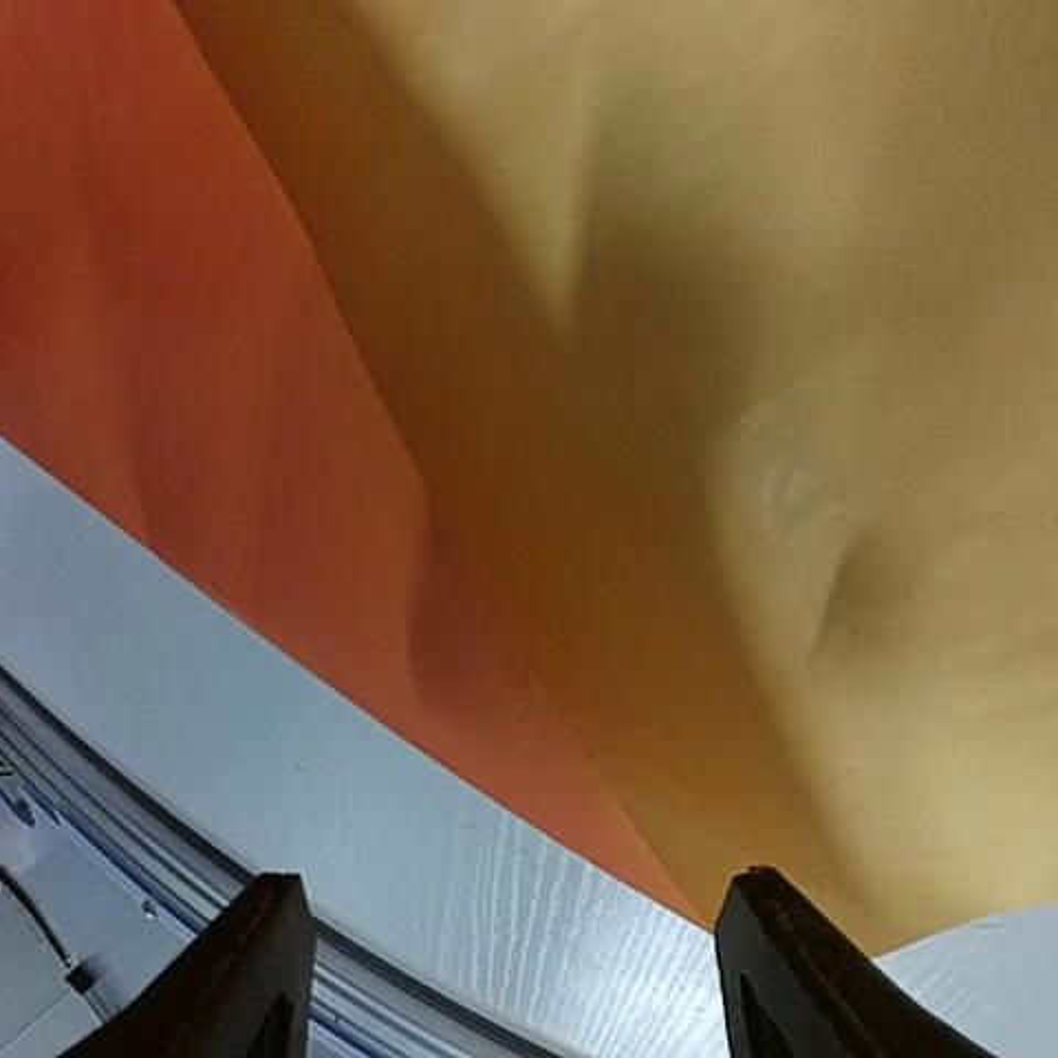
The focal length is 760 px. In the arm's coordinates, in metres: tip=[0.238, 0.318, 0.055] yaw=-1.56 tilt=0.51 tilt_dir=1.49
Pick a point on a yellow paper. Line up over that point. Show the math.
Yellow paper: at (796, 331)
Going straight down, the gripper lands at: (672, 691)
Gap right in the image ≈ 0.015 m
Gap up in the image ≈ 0.070 m
Image right, in the arm's axes = (cos(yaw), sin(yaw)) = (cos(-1.56), sin(-1.56)) = (0.011, -1.000)
Image up, in the arm's axes = (-sin(yaw), cos(yaw)) = (1.000, 0.011)
Move = gap right × image right + gap up × image up = 0.015 × (0.011, -1.000) + 0.070 × (1.000, 0.011) = (0.070, -0.014) m
Target = tip + move = (0.238, 0.318) + (0.070, -0.014) = (0.308, 0.304) m
Distance to move = √(0.070² + (-0.014)²) = 0.071 m
Lined up already (within 0.02 m)? 0.071 ≥ 0.02, so no
